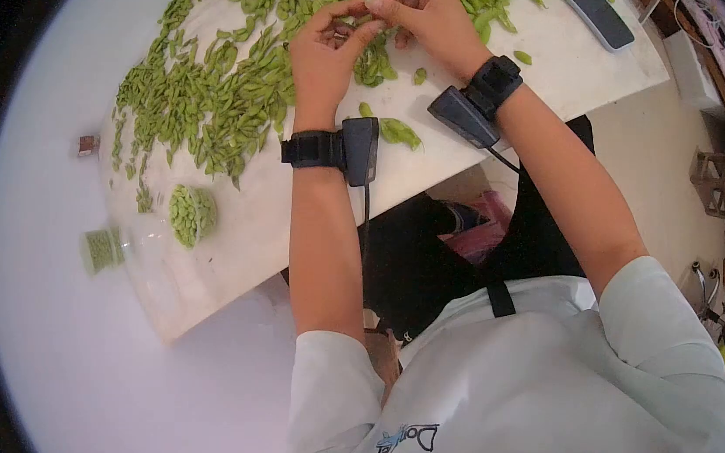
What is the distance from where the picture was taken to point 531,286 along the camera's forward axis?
1.119 feet

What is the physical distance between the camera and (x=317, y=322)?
11.01 inches

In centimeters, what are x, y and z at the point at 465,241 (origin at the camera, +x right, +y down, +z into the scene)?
(23.2, 3.3, 57.6)

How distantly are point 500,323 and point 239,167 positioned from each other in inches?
16.11

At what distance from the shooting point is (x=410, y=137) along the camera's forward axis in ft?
0.89

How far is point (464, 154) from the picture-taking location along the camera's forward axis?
273 mm

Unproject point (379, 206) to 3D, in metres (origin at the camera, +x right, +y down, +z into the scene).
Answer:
(0.019, -0.023, 0.304)

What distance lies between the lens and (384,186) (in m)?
0.29

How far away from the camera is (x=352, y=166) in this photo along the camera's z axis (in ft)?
0.87

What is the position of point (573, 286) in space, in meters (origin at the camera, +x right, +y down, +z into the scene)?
(0.320, 0.086, 0.309)

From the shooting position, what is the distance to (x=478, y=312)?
347mm

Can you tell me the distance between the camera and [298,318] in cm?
28.4

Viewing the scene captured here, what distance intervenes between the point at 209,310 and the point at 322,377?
1.073 ft

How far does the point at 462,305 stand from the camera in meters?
0.39

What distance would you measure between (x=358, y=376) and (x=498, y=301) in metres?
0.23
